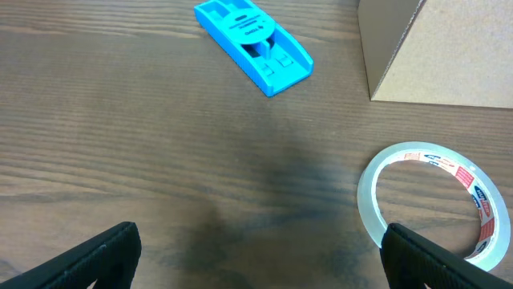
Question: Would the box at (437, 42) be on the right or left hand side of a person looking over the camera's shoulder?
Answer: right

Question: Which half of the photo could you skip when looking for the part of the box at (437, 42), right or left?
Answer: left

